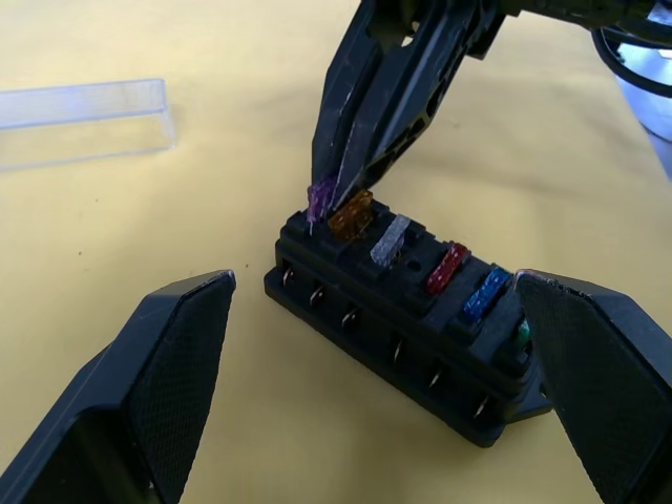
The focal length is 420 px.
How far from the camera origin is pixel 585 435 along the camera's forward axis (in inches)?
2.93

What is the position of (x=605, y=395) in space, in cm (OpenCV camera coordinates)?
(4.6, 2.5, 6.9)

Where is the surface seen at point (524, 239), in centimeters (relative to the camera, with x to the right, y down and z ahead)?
(8.5, -0.4, 18.5)

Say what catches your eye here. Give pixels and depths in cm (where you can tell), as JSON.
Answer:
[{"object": "fuse box", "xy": [399, 327], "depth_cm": 12.6}, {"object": "clear cover", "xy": [85, 120]}]

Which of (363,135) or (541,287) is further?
(363,135)

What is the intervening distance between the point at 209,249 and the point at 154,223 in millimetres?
29

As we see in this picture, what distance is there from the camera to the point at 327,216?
0.456ft

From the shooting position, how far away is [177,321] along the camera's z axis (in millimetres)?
71

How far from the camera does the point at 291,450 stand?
122 millimetres

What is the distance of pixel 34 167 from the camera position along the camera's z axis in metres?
0.20

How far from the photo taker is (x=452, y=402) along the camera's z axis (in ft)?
0.41

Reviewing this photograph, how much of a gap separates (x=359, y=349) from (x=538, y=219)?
0.11 m

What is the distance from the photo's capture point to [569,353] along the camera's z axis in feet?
0.26

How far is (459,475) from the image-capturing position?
0.12m

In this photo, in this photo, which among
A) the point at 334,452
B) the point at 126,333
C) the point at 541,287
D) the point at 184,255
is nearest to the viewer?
the point at 126,333

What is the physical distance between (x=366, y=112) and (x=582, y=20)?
67 mm

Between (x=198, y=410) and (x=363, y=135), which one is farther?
(x=363, y=135)
